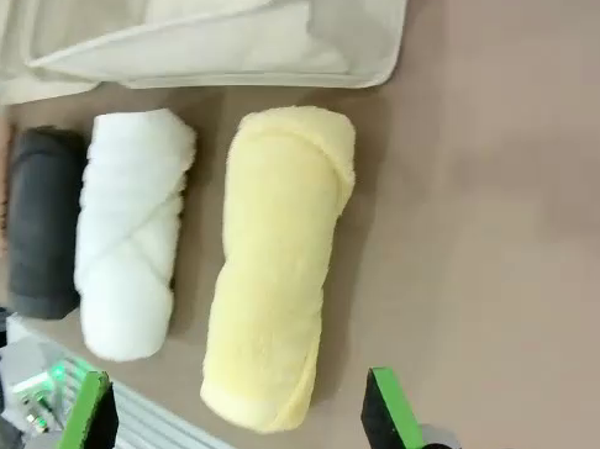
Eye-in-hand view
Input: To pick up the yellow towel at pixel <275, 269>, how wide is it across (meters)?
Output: 0.066 m
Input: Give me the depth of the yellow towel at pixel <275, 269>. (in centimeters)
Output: 26.8 cm
